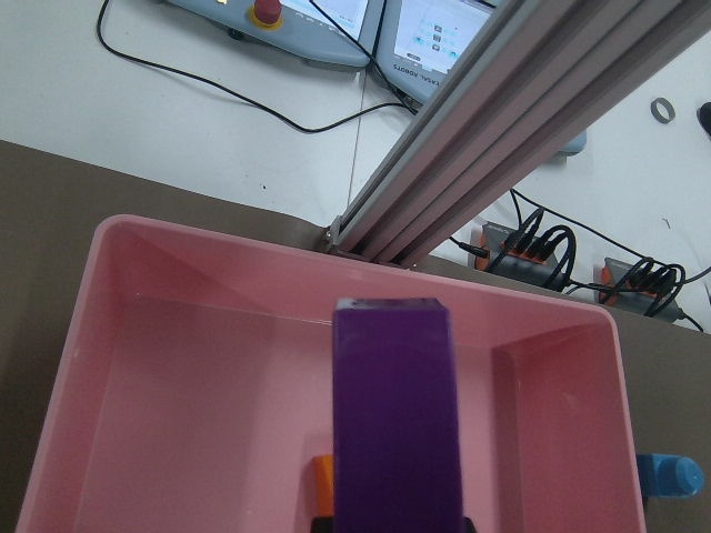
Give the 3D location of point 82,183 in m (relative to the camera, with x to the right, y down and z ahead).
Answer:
(-0.192, -0.060, 0.362)

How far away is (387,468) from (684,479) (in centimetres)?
36.9

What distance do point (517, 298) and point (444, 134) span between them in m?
0.130

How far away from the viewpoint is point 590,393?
35.3 centimetres

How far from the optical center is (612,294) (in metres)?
0.609

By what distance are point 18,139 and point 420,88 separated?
1.381 ft

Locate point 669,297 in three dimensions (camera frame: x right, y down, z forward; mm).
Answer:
(352, 31, 579)

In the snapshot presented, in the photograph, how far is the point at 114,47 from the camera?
529 mm

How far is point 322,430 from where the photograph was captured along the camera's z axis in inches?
13.95

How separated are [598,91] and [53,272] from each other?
1.081 feet

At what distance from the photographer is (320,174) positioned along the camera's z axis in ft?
1.838

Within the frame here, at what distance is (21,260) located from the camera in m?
0.330

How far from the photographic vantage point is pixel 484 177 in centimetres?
28.8

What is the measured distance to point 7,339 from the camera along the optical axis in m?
0.312

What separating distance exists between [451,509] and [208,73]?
1.777 feet

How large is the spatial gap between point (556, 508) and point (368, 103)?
464mm

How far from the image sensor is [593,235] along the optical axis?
0.674 m

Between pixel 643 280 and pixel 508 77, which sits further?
pixel 643 280

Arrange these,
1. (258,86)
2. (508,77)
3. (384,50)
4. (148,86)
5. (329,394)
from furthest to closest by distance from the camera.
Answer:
(384,50), (258,86), (148,86), (329,394), (508,77)

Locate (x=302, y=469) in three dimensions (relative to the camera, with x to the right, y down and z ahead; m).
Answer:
(-0.035, 0.132, 0.341)

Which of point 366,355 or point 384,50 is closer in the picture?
point 366,355

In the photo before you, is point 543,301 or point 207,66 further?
point 207,66

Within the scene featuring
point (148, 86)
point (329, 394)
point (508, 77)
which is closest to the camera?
point (508, 77)
